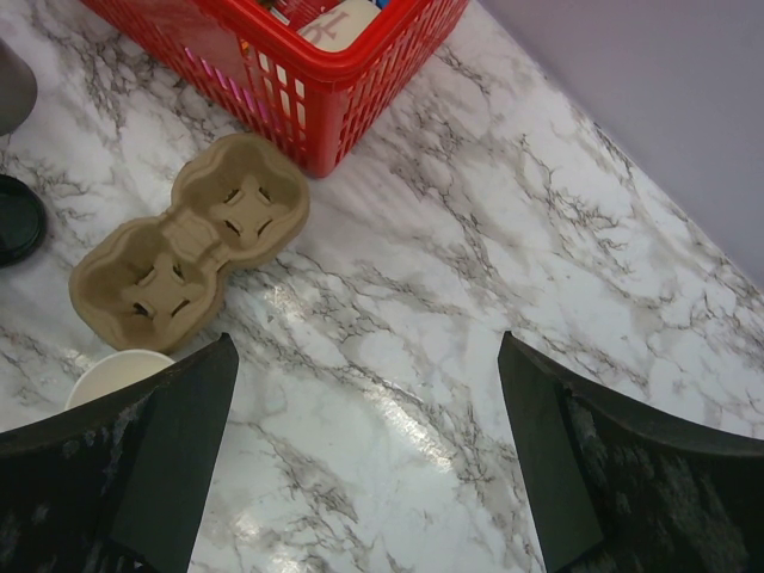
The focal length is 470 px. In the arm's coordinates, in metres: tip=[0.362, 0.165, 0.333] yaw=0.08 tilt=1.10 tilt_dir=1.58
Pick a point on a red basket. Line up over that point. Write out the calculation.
Red basket: pixel (216, 41)
Spot straight below the gripper: (331, 382)
Gap right in the image ≈ -0.092 m
Gap up in the image ≈ 0.234 m
Image right, in the arm's axes = (cos(yaw), sin(yaw)) = (cos(0.08), sin(0.08)) = (0.997, 0.080)
Image up, in the arm's axes = (-sin(yaw), cos(yaw)) = (-0.080, 0.997)
Move = gap right × image right + gap up × image up = -0.092 × (0.997, 0.080) + 0.234 × (-0.080, 0.997) = (-0.110, 0.226) m
Goal = tip + move = (0.362, 0.165) + (-0.110, 0.226) = (0.252, 0.391) m
Distance to move = √((-0.110)² + 0.226²) = 0.251 m
Already lined up (within 0.02 m)? 0.251 ≥ 0.02, so no
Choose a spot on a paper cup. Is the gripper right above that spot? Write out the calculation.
Paper cup: pixel (123, 369)
Spot straight below the gripper: (331, 382)
Gap right in the image ≈ -0.154 m
Gap up in the image ≈ 0.006 m
Image right, in the arm's axes = (cos(yaw), sin(yaw)) = (cos(0.08), sin(0.08)) = (0.997, 0.080)
Image up, in the arm's axes = (-sin(yaw), cos(yaw)) = (-0.080, 0.997)
Move = gap right × image right + gap up × image up = -0.154 × (0.997, 0.080) + 0.006 × (-0.080, 0.997) = (-0.154, -0.006) m
Goal = tip + move = (0.362, 0.165) + (-0.154, -0.006) = (0.208, 0.159) m
Distance to move = √((-0.154)² + (-0.006)²) = 0.154 m
Lined up (within 0.02 m)? 0.154 ≥ 0.02, so no
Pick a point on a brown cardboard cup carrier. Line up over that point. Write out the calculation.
Brown cardboard cup carrier: pixel (147, 287)
Spot straight below the gripper: (331, 382)
Gap right in the image ≈ -0.170 m
Gap up in the image ≈ 0.085 m
Image right, in the arm's axes = (cos(yaw), sin(yaw)) = (cos(0.08), sin(0.08)) = (0.997, 0.080)
Image up, in the arm's axes = (-sin(yaw), cos(yaw)) = (-0.080, 0.997)
Move = gap right × image right + gap up × image up = -0.170 × (0.997, 0.080) + 0.085 × (-0.080, 0.997) = (-0.176, 0.071) m
Goal = tip + move = (0.362, 0.165) + (-0.176, 0.071) = (0.186, 0.236) m
Distance to move = √((-0.176)² + 0.071²) = 0.190 m
Already lined up (within 0.02 m)? 0.190 ≥ 0.02, so no
